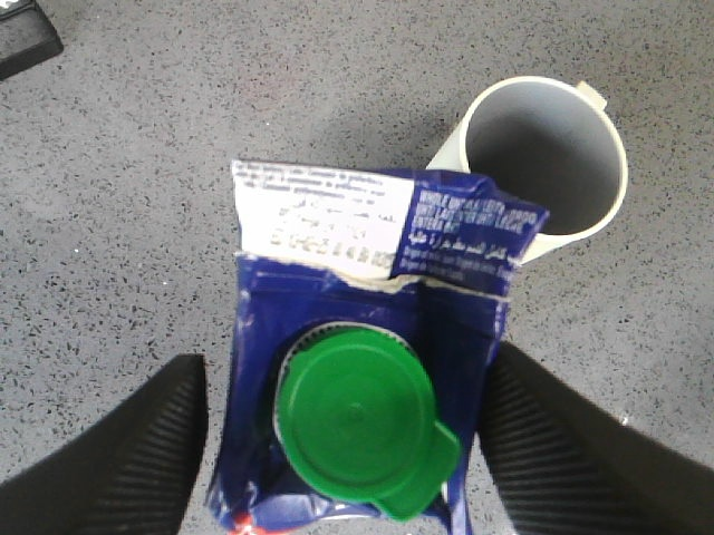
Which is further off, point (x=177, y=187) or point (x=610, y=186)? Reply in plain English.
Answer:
That's point (x=177, y=187).
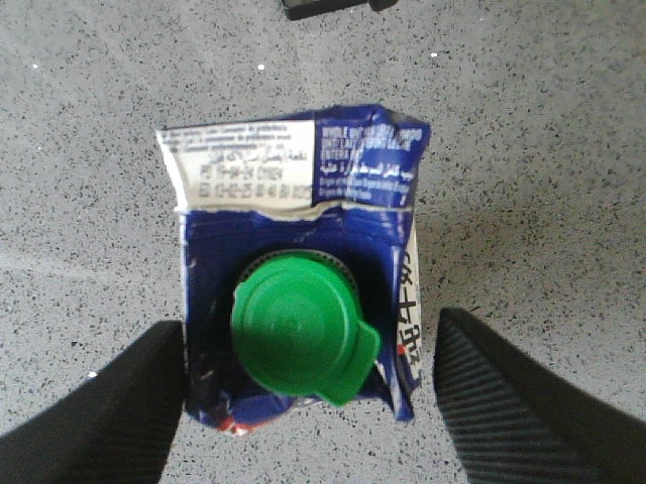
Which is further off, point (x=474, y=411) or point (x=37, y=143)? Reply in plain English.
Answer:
That's point (x=37, y=143).
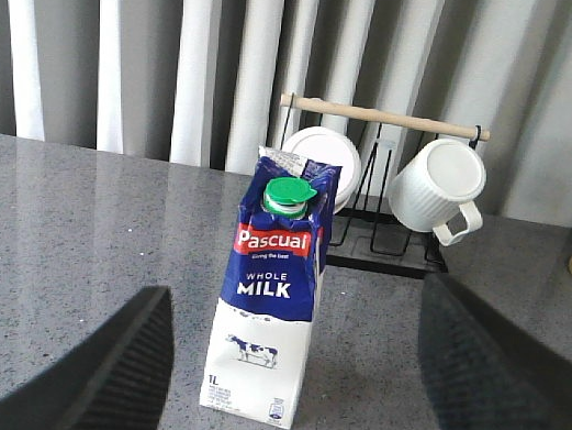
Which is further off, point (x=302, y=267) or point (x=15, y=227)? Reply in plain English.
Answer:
That's point (x=15, y=227).
